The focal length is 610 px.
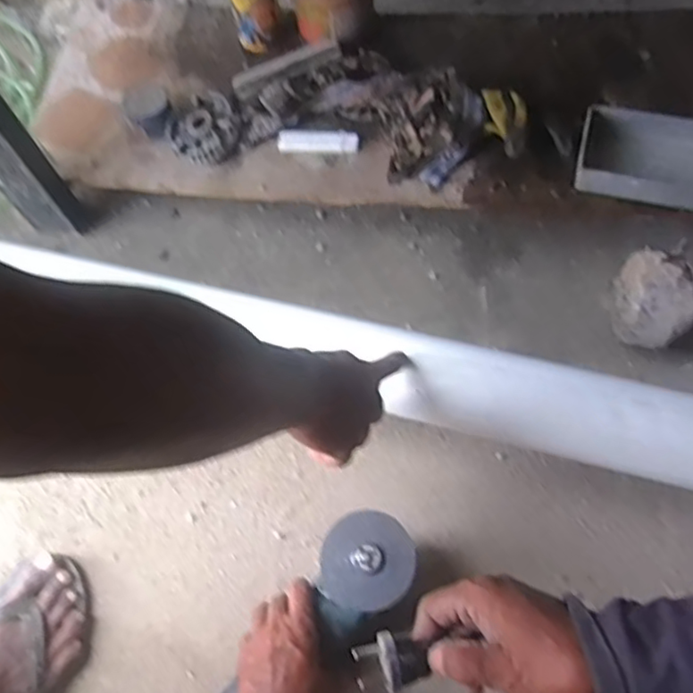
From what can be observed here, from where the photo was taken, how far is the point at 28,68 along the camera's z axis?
1019mm

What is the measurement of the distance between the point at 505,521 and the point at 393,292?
1.076ft

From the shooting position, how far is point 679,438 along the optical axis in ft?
1.84

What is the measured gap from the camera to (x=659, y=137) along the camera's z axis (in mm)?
762

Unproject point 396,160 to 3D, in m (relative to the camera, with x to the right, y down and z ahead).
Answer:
(0.063, -0.238, 0.783)

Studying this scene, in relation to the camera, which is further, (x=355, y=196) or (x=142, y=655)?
(x=355, y=196)

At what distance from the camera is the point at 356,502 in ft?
2.33

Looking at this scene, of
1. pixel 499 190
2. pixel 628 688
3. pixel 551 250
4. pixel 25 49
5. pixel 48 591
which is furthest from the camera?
pixel 25 49

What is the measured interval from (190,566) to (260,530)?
0.09 meters

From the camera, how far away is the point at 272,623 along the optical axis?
1.923 ft

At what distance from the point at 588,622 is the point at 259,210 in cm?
69.1

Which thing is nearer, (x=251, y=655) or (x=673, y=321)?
(x=251, y=655)

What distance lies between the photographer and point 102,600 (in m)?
0.68

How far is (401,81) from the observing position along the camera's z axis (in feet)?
2.66

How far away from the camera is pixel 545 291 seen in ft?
2.72

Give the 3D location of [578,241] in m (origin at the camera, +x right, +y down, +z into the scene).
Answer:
(0.321, -0.145, 0.850)

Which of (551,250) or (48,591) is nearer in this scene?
(48,591)

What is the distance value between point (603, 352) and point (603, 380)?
8.46 inches

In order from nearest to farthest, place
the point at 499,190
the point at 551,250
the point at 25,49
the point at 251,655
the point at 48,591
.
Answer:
the point at 251,655
the point at 48,591
the point at 499,190
the point at 551,250
the point at 25,49

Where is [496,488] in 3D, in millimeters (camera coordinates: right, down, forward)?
(175, 165, 713)

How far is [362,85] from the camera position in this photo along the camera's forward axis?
80.4cm

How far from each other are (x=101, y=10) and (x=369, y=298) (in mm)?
612

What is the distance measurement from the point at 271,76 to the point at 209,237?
9.06 inches
